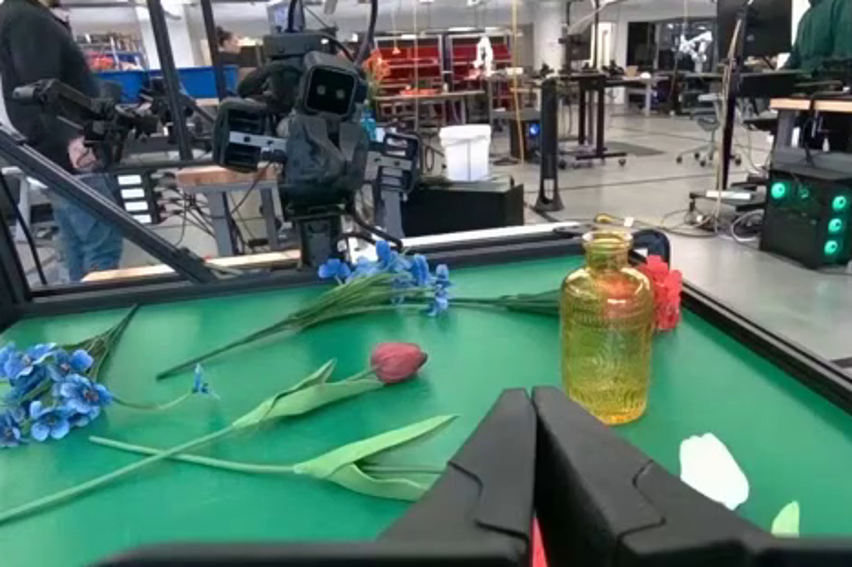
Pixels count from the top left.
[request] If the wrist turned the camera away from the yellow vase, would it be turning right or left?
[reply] left
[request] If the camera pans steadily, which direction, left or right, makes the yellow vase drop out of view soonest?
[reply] left
